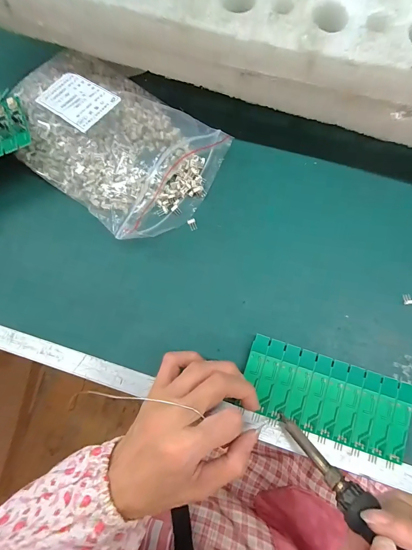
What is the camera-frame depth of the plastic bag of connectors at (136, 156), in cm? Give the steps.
Edge pixels: (13, 90), (202, 201)
Actual span across the view ≈ 22.8 cm
Apparent span = sqrt((202 - 13)^2 + (201 - 90)^2) = 219 px
Focal length ≈ 280 px
Depth = focal length * actual span / apparent span = 280 * 22.8 / 219 = 29.2 cm
